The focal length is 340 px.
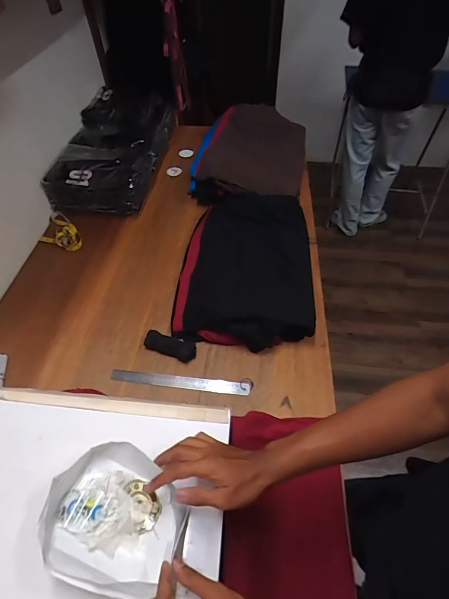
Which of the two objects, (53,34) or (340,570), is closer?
(340,570)

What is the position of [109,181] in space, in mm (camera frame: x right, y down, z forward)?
(-380, -390, 1127)

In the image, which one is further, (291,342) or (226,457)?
(291,342)

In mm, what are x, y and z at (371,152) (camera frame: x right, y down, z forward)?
(854, -854, 1989)

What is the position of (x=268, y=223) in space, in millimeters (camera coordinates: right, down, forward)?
(143, -244, 1101)

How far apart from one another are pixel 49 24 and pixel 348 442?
1402 millimetres

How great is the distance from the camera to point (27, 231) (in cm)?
112.0

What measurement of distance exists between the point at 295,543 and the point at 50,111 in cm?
136.0

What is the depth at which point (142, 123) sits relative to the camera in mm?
1257

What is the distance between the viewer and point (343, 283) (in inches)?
81.33

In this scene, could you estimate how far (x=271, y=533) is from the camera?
0.645 m

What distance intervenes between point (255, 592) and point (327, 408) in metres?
0.359

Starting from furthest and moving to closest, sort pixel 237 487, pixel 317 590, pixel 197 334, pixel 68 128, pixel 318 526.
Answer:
pixel 68 128 → pixel 197 334 → pixel 318 526 → pixel 317 590 → pixel 237 487

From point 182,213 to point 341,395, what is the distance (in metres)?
1.124

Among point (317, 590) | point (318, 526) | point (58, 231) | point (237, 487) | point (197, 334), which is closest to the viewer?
point (237, 487)

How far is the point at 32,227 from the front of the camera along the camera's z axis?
1.131m

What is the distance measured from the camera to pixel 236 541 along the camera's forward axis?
63.2cm

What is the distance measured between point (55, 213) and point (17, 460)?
874 millimetres

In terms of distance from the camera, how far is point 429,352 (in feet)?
5.753

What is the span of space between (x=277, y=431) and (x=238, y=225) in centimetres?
64.2

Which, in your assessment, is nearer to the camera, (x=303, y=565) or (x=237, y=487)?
(x=237, y=487)

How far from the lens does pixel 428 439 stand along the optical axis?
42.0 cm

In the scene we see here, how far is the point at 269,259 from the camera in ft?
3.447
